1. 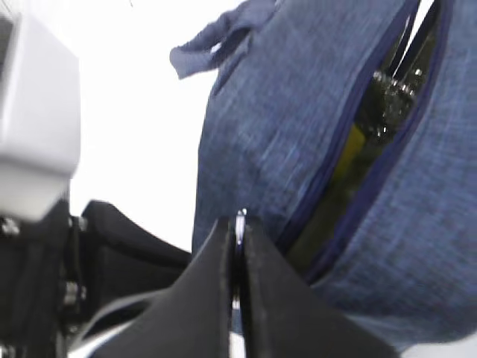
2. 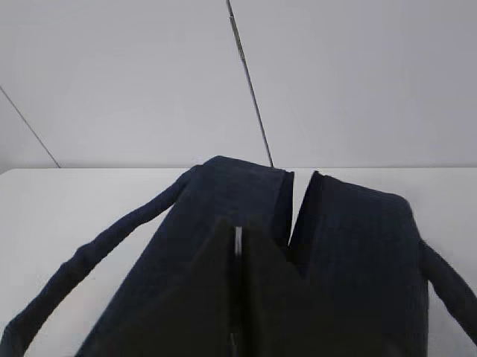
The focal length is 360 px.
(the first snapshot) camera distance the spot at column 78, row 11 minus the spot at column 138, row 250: 52.4 cm.
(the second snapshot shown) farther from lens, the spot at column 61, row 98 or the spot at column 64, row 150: The spot at column 64, row 150.
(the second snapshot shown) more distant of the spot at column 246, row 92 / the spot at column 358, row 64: The spot at column 246, row 92.
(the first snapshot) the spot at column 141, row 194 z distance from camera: 38.5 cm.
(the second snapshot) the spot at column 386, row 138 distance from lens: 42.4 cm.
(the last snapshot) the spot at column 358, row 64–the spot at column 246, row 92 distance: 12.8 cm.
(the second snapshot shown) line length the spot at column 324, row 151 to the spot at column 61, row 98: 37.7 cm.
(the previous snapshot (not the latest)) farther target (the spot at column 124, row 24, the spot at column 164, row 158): The spot at column 124, row 24.
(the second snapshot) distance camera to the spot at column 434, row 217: 37.0 cm.
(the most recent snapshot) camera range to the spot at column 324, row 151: 46.2 cm.
